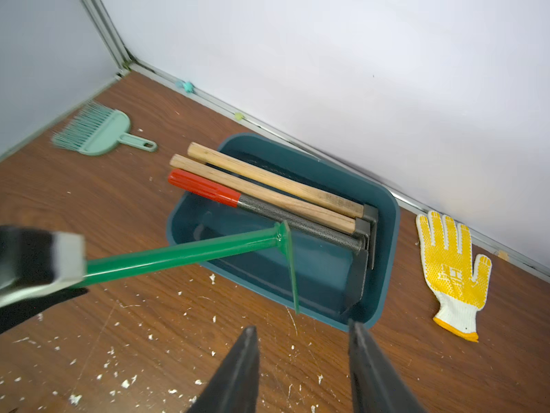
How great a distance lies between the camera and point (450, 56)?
27.6 cm

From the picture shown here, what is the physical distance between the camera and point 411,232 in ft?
1.474

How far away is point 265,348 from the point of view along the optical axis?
365 mm

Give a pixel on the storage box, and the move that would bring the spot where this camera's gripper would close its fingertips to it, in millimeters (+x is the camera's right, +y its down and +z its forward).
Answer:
[390, 229], offset (189, -14, 294)

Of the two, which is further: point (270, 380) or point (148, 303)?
point (148, 303)

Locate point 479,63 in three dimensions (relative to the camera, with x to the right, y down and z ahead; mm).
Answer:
(254, -166, 264)

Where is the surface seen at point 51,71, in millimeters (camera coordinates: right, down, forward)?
(-483, -274, 560)

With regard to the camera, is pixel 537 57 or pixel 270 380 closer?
pixel 537 57

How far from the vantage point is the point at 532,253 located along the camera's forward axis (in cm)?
40.2

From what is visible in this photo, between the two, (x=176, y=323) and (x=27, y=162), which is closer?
(x=176, y=323)

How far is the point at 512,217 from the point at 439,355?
0.263 m

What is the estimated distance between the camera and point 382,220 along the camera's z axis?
0.417m

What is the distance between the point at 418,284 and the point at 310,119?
365 mm

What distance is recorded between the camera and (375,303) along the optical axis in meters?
0.331

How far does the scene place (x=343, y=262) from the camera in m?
0.423

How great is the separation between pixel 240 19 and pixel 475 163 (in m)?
0.456

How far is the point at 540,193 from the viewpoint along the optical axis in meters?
0.321

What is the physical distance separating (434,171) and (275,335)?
1.272 feet

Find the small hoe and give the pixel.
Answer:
(177,255)
